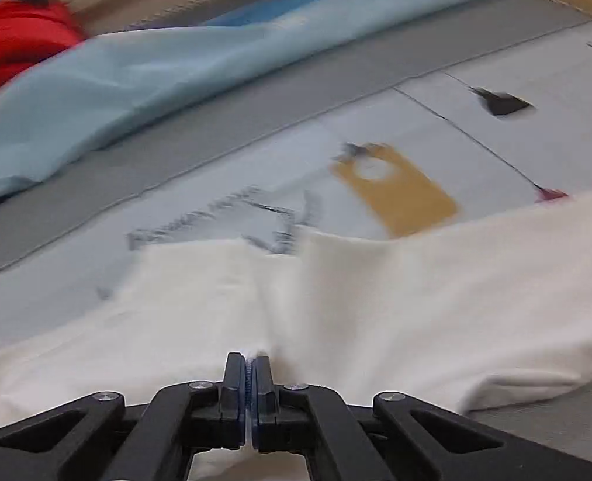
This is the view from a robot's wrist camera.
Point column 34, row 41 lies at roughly 53.8 centimeters from the camera.
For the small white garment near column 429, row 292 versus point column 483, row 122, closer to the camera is the small white garment near column 429, row 292.
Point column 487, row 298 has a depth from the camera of 25.3 centimeters.
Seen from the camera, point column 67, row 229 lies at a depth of 41.7 centimeters.
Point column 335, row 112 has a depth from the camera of 45.0 centimeters.
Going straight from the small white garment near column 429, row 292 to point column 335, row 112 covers 25.2 centimeters.
